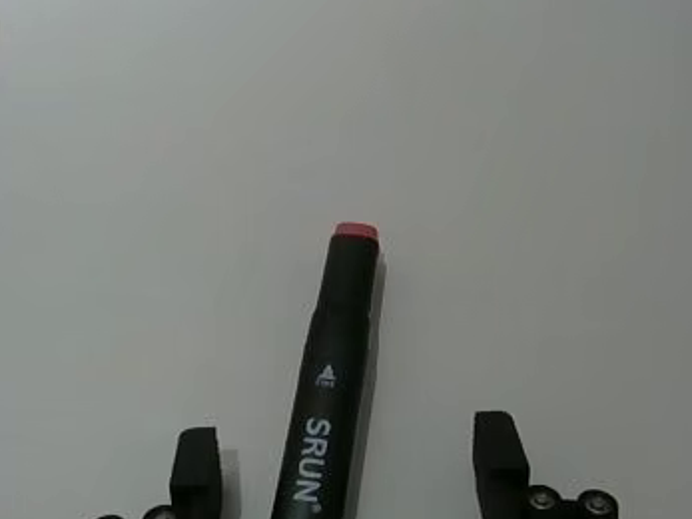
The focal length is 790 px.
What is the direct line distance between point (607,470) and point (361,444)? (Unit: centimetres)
6.0 centimetres.
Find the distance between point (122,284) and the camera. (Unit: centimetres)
22.7 centimetres.
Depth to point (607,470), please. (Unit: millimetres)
193 millimetres.
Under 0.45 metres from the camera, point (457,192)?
Yes.
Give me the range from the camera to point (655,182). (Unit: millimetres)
237 millimetres.
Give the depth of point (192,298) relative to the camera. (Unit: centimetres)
22.4 centimetres.
